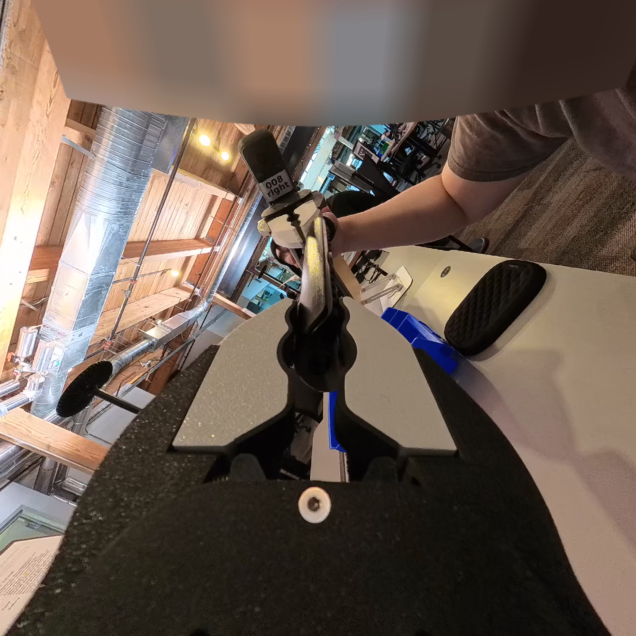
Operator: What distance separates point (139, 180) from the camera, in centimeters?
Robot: about 221.6 centimeters
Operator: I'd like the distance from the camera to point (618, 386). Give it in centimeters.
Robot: about 26.2 centimeters
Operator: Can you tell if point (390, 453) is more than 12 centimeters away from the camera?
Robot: no
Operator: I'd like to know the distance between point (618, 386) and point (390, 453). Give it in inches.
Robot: about 13.5 inches
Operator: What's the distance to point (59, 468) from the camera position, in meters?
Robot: about 3.400 meters
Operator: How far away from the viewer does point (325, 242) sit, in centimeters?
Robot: about 18.1 centimeters
